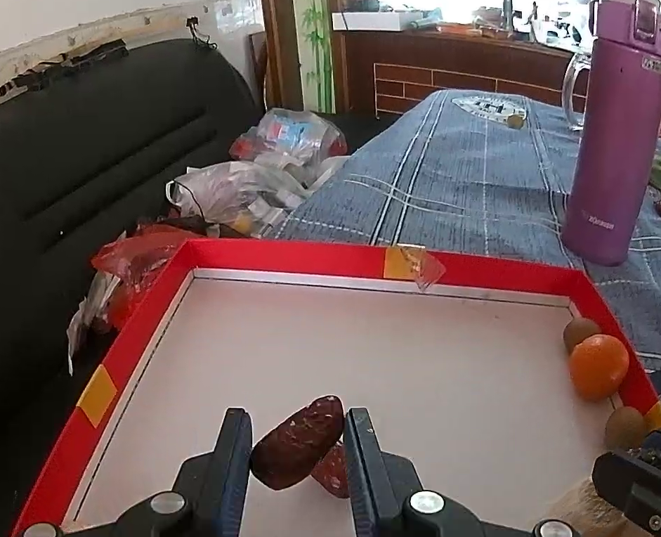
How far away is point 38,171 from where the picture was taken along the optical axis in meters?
0.704

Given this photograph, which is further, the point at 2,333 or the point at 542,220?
the point at 2,333

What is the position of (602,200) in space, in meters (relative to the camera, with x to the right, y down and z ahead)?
(0.206, -0.055, 0.280)

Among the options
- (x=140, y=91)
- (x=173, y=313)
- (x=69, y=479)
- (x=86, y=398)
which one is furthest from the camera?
(x=140, y=91)

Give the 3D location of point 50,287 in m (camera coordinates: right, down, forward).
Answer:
(-0.508, 0.024, 0.672)

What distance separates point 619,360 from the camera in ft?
0.593

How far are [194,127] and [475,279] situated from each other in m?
0.992

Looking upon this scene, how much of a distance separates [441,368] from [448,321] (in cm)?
3.8

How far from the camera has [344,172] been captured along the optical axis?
0.405m

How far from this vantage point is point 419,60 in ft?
3.841

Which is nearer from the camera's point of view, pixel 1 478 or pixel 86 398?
pixel 86 398

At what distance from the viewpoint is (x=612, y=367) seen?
0.180m

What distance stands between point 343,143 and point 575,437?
3.233ft

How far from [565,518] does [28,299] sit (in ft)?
2.649

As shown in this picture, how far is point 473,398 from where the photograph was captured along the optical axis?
195 millimetres

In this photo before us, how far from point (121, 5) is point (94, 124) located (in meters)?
0.526

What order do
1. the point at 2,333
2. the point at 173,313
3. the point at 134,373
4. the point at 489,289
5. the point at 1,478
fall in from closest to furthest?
the point at 134,373, the point at 173,313, the point at 489,289, the point at 1,478, the point at 2,333

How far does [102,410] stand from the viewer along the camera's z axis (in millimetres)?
165

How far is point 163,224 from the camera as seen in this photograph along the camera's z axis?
2.553 ft

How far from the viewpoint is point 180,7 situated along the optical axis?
48.33 inches

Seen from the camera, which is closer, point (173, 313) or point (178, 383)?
point (178, 383)

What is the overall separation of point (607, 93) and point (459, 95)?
1.567 feet

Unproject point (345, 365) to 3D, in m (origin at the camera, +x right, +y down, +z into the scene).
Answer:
(0.008, 0.048, 0.213)
